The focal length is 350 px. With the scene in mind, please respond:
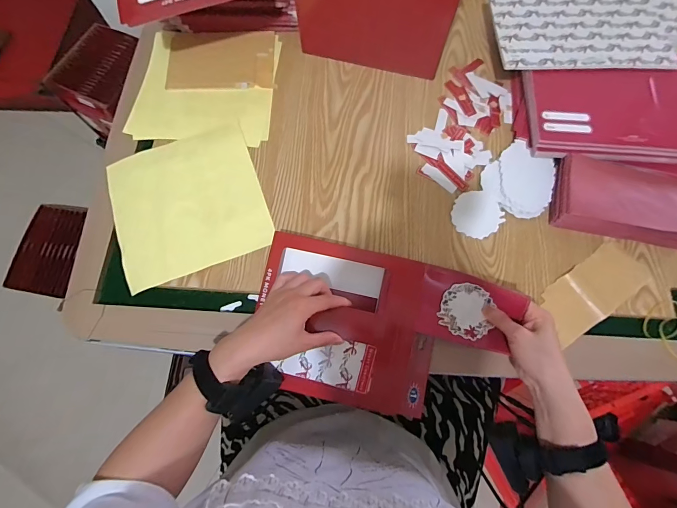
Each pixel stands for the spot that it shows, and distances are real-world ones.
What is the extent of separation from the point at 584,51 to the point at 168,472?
2.405ft

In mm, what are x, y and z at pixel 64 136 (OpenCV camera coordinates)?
(-886, -381, 1158)

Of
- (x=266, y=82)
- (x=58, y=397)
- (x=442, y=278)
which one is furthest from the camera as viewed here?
(x=58, y=397)

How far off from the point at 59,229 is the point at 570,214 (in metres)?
0.92

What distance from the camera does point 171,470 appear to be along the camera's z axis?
0.35 m

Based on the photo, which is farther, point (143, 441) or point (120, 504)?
point (143, 441)

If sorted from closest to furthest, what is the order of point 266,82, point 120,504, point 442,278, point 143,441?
1. point 120,504
2. point 143,441
3. point 442,278
4. point 266,82

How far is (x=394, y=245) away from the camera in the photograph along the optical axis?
1.580 feet

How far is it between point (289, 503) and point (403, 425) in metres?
0.33

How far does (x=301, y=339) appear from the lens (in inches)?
15.41

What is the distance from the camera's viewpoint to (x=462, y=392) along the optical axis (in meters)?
0.60

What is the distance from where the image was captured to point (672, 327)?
0.45 metres

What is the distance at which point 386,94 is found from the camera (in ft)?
1.82

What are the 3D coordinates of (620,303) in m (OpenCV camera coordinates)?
(0.363, 0.063, 0.443)

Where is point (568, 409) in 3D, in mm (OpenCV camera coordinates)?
(232, 156, 352)

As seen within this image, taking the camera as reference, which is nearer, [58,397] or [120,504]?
[120,504]

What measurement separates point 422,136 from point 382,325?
0.29 meters

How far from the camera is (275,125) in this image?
53.6 centimetres

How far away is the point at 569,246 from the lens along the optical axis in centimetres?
47.4

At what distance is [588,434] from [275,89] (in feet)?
1.95

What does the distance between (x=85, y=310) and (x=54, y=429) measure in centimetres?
78.8

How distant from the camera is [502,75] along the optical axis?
55.5 cm
